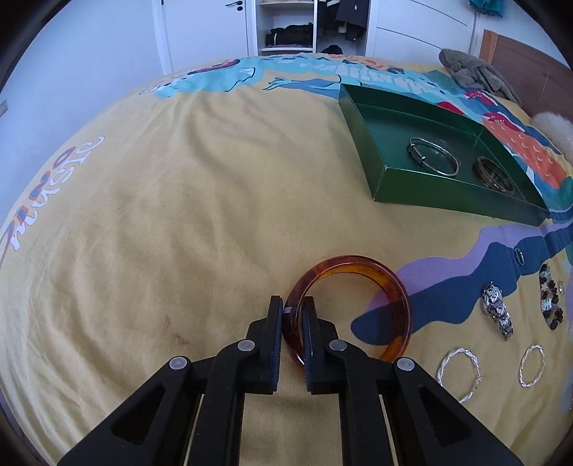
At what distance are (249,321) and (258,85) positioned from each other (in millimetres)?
409

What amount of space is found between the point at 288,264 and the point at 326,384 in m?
0.086

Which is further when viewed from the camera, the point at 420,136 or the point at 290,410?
the point at 420,136

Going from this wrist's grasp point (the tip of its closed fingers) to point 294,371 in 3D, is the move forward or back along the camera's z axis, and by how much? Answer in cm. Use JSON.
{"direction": "back", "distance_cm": 2.5}

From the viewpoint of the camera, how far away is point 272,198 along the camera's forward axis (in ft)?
0.557

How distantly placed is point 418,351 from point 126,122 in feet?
1.825

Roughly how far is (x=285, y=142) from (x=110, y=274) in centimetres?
20.2

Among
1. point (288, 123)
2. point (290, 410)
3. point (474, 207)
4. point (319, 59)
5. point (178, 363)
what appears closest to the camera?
point (178, 363)

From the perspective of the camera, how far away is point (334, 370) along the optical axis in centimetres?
6.7

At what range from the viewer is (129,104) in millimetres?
401

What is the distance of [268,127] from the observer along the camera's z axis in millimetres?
230

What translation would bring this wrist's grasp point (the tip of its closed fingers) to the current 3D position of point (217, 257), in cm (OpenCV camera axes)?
(-4.9, -2.6, 1.0)

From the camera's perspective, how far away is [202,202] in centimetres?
16.5

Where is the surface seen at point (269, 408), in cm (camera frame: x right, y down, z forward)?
(-1.2, 8.6, 9.2)

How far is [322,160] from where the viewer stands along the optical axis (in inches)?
7.60

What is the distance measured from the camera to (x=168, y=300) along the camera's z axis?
4.74 inches

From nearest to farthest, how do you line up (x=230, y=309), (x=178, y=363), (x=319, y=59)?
(x=178, y=363), (x=230, y=309), (x=319, y=59)

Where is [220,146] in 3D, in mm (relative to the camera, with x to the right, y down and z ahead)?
(-75, -104, 210)

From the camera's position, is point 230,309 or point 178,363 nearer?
point 178,363

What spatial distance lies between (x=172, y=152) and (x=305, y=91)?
0.773 ft

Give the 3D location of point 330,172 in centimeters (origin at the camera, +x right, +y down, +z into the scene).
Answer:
(3.4, -6.3, 18.4)

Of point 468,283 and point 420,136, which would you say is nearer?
point 468,283

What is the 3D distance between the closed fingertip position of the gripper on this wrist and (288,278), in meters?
0.014

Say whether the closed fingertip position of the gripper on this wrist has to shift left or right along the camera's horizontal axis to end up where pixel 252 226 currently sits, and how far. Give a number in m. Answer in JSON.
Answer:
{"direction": "left", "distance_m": 0.027}

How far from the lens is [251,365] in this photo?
0.227 ft

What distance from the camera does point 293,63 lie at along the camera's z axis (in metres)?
0.482

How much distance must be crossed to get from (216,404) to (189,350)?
73 millimetres
